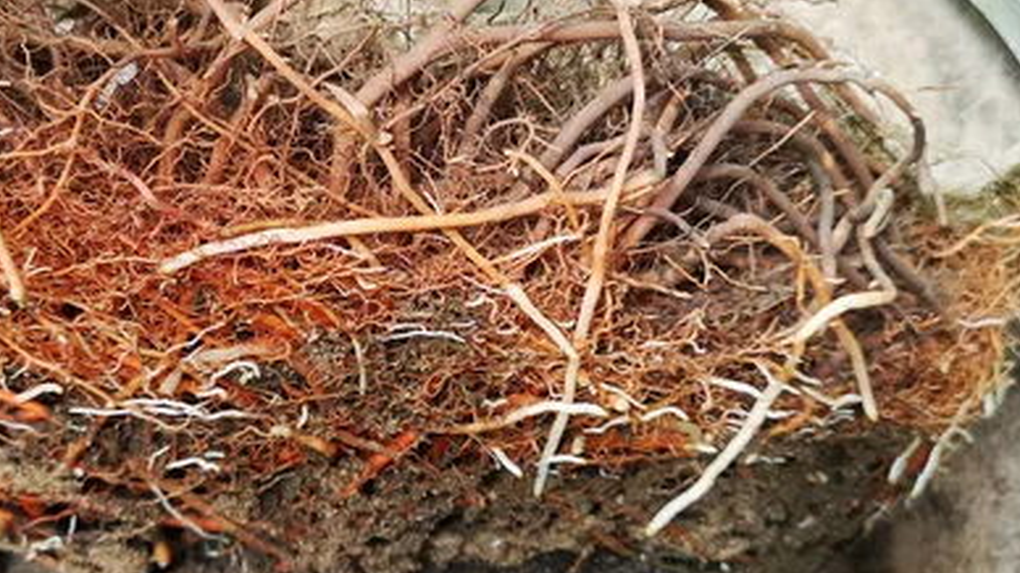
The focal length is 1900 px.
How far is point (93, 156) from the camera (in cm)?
40.7
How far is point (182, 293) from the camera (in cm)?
41.2
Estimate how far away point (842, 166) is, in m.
0.44
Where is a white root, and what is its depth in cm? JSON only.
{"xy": [721, 458], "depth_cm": 43.3}
